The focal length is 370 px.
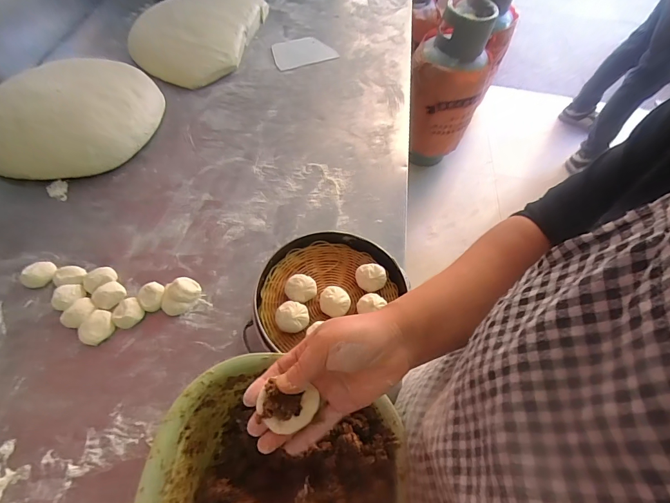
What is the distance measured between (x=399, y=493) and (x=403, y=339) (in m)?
0.150

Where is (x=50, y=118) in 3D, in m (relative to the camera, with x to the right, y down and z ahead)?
(-0.462, -0.215, 0.598)

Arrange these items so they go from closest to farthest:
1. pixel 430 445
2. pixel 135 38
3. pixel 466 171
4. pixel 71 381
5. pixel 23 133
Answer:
pixel 430 445 < pixel 71 381 < pixel 23 133 < pixel 135 38 < pixel 466 171

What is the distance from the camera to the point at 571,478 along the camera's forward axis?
16.5 centimetres

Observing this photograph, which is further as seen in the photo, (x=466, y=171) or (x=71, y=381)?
(x=466, y=171)

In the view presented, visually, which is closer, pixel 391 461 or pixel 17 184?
pixel 391 461

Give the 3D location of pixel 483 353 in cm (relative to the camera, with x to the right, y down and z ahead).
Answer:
(9.5, 6.5, 23.5)

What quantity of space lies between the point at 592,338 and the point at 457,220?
1.532 meters

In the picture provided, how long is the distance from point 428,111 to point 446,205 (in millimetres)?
425

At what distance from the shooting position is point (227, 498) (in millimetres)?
365

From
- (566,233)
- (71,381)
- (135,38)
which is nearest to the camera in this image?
(566,233)

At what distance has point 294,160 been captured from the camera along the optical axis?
26.21 inches

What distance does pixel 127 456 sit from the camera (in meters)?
0.408

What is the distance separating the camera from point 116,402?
43.7 centimetres

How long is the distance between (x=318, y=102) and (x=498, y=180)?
1308 mm

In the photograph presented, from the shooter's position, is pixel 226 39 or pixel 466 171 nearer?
pixel 226 39

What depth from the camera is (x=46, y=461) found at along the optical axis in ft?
1.319

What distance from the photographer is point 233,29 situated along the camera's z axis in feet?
2.731

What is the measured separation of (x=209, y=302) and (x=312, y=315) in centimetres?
15.7

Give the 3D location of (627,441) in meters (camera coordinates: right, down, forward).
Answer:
(0.117, 0.076, 0.148)

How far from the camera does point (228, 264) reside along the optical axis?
54.4cm

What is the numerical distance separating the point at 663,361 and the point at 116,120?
0.749 metres

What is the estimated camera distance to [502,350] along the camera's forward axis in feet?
0.708
